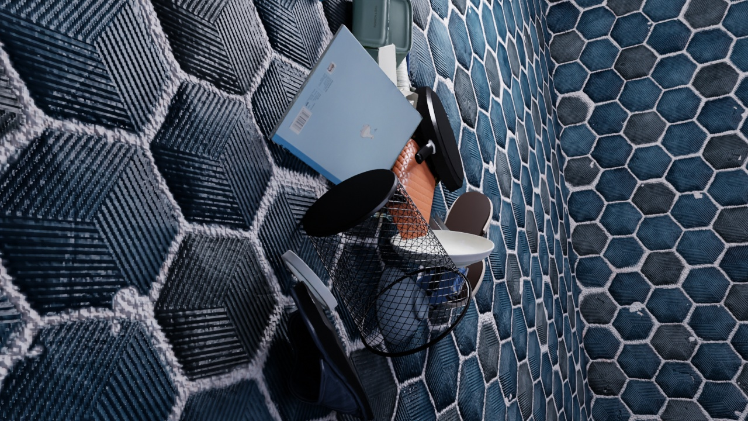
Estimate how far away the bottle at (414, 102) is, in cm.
109.5
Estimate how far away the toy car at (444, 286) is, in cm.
97.6
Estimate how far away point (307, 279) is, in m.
0.67
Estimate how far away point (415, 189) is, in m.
0.94
